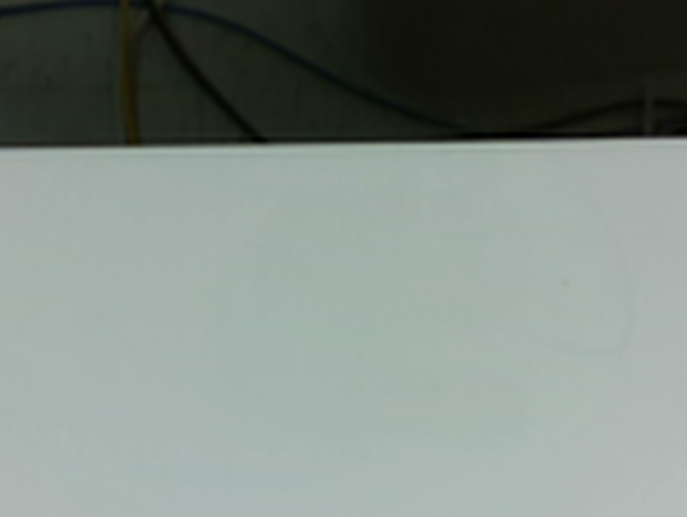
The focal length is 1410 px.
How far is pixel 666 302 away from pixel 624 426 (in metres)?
0.038

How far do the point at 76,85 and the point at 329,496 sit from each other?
1014 millimetres

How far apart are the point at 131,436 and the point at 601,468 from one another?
136 millimetres

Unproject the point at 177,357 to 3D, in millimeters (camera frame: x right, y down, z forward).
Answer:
(-48, 29, 406)

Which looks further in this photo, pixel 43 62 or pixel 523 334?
pixel 43 62

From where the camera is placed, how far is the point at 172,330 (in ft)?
1.334

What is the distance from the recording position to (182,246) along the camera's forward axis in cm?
40.8

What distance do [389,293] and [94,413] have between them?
9.2 cm

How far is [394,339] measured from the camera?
0.409m

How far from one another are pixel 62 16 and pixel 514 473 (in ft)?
3.434

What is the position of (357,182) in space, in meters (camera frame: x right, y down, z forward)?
(0.004, -0.022, 0.411)

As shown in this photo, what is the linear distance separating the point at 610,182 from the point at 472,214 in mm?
41

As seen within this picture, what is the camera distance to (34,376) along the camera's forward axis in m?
0.405

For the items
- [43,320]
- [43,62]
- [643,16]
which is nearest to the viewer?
[43,320]

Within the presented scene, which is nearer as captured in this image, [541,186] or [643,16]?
[541,186]

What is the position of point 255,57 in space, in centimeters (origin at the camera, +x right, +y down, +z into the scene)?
(-8.4, -19.2, 136.6)

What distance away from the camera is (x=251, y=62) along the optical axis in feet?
4.480

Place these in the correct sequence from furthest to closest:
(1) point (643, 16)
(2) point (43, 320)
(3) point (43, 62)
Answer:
(3) point (43, 62) → (1) point (643, 16) → (2) point (43, 320)

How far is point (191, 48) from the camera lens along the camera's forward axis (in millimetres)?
1364

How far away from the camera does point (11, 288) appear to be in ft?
1.331

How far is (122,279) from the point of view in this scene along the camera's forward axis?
40.7 cm

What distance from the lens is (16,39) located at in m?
1.359
